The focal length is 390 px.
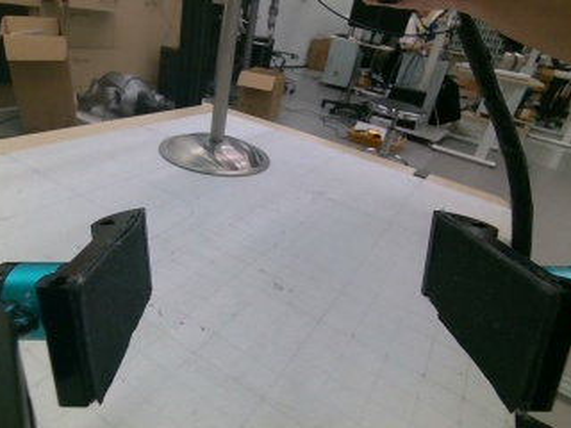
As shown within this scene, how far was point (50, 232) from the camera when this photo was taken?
29.4cm

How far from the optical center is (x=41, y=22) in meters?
2.10

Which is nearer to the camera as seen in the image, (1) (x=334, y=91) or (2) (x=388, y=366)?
(2) (x=388, y=366)

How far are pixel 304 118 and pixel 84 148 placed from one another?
2938mm

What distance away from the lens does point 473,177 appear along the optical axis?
9.660 ft

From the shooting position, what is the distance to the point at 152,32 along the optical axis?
3026 millimetres

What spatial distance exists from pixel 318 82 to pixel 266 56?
881 millimetres

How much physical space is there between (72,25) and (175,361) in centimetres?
292.3

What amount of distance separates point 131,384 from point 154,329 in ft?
0.14

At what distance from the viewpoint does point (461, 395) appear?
24.3cm

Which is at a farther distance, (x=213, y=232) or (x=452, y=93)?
(x=452, y=93)

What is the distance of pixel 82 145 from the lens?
0.46 meters

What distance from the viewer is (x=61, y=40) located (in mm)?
1863

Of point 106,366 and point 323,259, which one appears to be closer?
point 106,366

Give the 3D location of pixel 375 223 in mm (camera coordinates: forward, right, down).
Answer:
(428, 96, 11)

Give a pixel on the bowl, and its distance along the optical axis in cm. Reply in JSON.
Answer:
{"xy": [184, 156], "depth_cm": 47.9}

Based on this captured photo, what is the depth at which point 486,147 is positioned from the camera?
130.95 inches

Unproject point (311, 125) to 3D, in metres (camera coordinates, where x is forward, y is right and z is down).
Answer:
(3.120, 0.198, -0.704)
